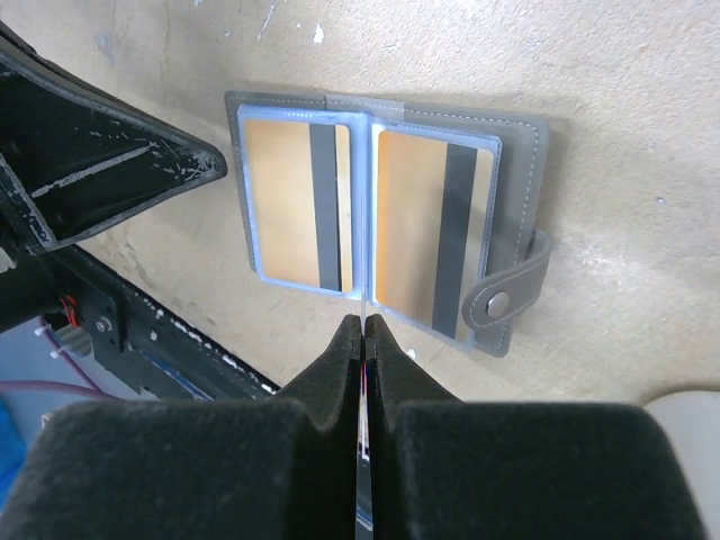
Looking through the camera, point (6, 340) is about 55.8 cm away.
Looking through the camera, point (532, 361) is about 21.2 cm away.
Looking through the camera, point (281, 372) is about 31.4 cm away.
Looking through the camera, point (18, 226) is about 16.4 cm away.
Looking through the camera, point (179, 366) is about 37.4 cm away.
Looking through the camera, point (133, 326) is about 38.2 cm away.
